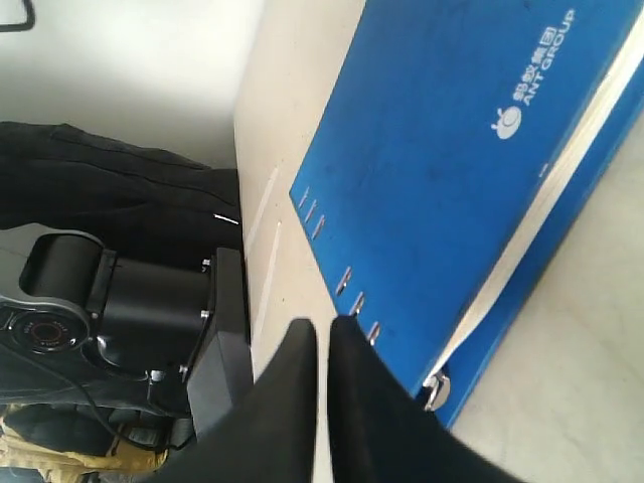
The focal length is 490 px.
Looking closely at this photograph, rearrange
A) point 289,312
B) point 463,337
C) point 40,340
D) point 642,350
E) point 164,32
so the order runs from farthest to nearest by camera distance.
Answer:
point 164,32 > point 40,340 > point 289,312 > point 463,337 > point 642,350

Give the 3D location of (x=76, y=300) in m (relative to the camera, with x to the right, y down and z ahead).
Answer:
(-0.203, 0.066, 0.418)

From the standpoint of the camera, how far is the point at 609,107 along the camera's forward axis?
0.424ft

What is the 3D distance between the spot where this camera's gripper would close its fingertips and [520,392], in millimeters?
63

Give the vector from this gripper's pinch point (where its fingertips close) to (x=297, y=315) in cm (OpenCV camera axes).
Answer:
(-1.5, 3.1, 21.2)

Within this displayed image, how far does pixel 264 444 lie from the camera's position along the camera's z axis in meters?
0.068

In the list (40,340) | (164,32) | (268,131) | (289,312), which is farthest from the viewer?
(164,32)

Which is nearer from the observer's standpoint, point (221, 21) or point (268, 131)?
point (268, 131)

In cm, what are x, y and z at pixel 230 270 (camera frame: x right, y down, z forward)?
(-9.0, 5.0, 50.1)

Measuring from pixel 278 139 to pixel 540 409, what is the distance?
0.380 m

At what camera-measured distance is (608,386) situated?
4.53 inches

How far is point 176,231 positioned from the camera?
21.35 inches

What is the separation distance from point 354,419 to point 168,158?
608 mm

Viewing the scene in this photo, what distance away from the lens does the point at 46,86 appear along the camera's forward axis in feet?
2.586

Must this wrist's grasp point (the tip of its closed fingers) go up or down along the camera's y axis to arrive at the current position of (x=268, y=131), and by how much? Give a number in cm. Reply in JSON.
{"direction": "up", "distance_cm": 12.8}

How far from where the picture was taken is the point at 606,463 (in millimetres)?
112

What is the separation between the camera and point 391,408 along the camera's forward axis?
7.8cm

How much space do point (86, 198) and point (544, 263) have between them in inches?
19.34

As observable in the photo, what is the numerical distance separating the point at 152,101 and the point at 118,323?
0.497 meters

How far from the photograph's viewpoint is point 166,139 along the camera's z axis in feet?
2.884

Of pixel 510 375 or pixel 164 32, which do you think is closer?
pixel 510 375

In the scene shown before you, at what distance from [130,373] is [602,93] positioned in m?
0.505

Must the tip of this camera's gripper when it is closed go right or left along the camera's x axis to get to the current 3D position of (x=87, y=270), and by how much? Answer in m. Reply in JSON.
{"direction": "left", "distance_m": 0.206}

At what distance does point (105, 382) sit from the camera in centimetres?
52.5

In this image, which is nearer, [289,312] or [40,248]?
[289,312]

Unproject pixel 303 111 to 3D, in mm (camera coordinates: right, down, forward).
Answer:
(-14, -92, 413)

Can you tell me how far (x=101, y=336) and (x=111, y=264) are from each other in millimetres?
65
